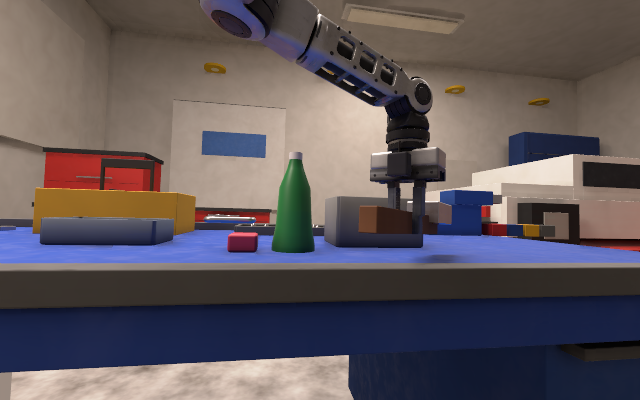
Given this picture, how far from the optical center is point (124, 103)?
6.094 meters

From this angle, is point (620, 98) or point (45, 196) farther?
point (620, 98)

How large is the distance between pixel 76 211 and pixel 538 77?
9842 millimetres

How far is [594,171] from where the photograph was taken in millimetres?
2165

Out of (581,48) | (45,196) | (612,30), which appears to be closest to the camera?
(45,196)

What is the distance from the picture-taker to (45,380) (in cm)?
164.2

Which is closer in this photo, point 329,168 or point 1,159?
point 1,159

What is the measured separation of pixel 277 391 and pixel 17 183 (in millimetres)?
4681

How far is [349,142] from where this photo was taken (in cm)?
681.9

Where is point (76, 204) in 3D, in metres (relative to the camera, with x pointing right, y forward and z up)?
(-0.701, 0.859, -0.013)

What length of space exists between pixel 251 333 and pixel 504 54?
27.421 feet

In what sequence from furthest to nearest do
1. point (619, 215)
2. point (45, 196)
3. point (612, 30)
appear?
point (612, 30), point (619, 215), point (45, 196)

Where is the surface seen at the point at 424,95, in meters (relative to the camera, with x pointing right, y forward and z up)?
(0.163, 0.467, 0.163)

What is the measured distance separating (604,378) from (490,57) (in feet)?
26.642

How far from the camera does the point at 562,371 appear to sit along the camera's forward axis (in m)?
0.363

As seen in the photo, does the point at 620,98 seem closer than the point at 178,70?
No

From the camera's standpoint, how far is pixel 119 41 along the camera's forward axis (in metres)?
6.124

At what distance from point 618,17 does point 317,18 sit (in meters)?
7.907

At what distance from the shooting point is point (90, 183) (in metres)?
3.339

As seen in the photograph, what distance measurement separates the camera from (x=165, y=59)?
6.253 meters

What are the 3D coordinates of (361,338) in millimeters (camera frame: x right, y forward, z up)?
(38, 274, -127)

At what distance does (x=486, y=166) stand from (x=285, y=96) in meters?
5.136

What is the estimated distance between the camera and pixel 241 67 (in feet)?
21.315
